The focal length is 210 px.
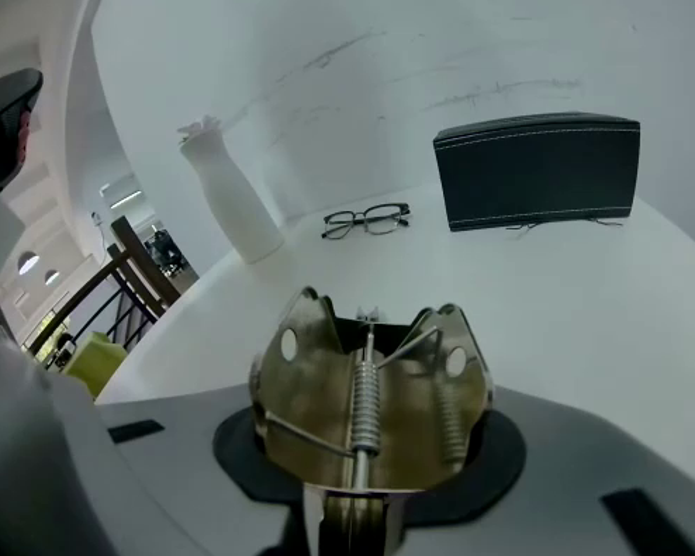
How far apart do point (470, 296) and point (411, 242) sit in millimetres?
97

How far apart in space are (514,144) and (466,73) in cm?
22.5

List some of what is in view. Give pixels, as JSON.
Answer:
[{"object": "brass spring clip", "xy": [369, 392]}]

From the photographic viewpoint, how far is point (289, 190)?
0.456 m

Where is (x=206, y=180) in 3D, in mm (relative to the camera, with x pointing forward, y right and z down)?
(288, -228, -149)

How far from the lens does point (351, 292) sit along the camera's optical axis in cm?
18.9

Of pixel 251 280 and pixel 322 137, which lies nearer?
pixel 251 280

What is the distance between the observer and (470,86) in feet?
0.702

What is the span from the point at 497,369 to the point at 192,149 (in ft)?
1.389

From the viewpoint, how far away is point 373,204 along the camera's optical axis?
1.156ft

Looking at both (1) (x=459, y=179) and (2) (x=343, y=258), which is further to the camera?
(2) (x=343, y=258)

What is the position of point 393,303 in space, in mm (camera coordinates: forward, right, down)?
(157, 34, 19)

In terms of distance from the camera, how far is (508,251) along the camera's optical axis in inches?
5.55

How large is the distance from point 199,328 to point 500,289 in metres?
0.335

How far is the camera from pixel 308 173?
0.412m

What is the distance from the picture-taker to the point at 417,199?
297 millimetres

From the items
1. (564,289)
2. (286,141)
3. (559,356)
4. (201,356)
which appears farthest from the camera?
(286,141)

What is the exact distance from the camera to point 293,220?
48.4 centimetres
